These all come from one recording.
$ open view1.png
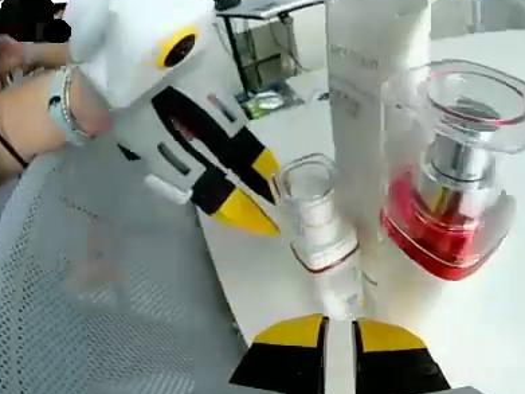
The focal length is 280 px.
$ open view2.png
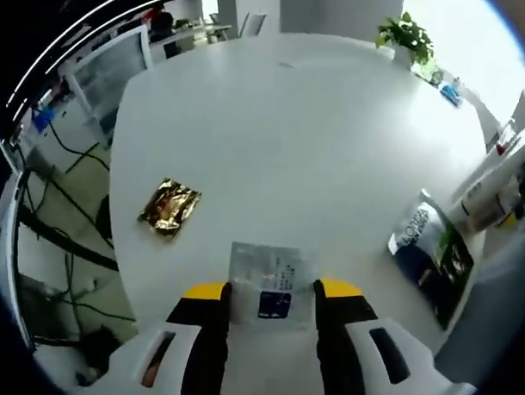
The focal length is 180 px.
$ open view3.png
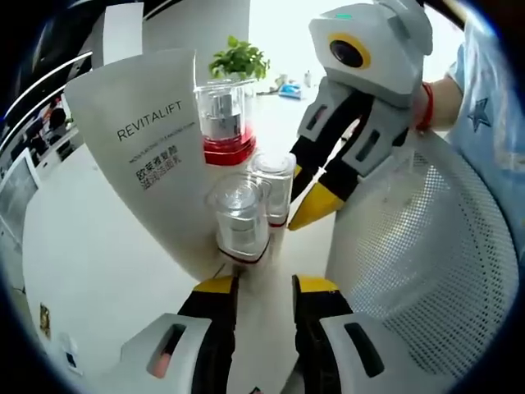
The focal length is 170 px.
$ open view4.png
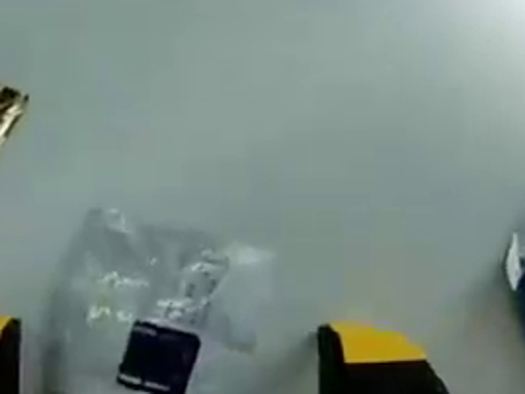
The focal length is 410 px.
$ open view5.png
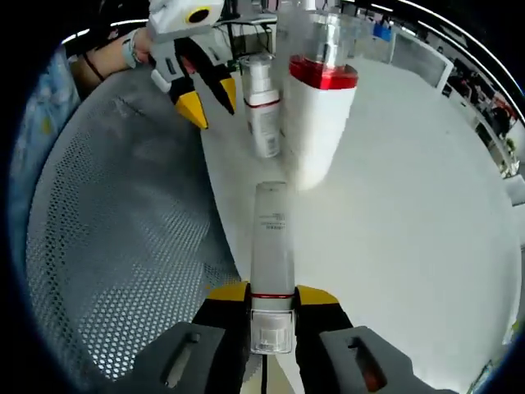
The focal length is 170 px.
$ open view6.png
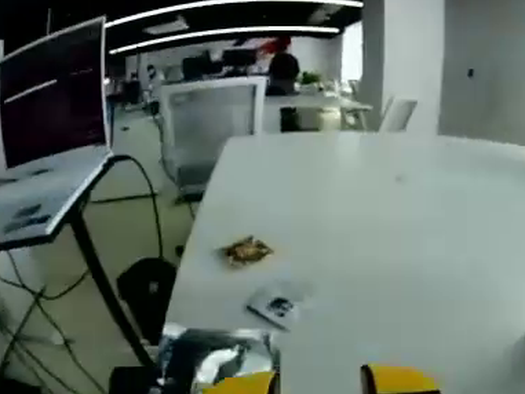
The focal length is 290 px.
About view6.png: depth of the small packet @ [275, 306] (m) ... 0.295
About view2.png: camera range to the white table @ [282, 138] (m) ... 0.227
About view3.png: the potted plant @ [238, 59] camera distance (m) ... 0.768
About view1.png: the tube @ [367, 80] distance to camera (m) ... 0.083
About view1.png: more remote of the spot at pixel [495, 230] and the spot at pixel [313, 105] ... spot at pixel [313, 105]
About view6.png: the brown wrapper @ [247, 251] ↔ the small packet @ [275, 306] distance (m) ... 0.114
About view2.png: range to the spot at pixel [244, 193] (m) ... 0.188
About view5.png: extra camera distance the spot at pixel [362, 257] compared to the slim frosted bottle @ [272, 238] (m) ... 0.042
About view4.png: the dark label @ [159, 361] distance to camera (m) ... 0.119
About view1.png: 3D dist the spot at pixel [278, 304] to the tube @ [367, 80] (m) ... 0.171
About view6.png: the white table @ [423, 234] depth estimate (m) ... 0.398
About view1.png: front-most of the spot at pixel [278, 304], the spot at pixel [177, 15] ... spot at pixel [177, 15]
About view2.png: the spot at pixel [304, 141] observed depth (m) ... 0.223
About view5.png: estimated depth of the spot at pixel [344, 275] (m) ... 0.148
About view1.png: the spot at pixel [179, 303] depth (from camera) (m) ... 0.226
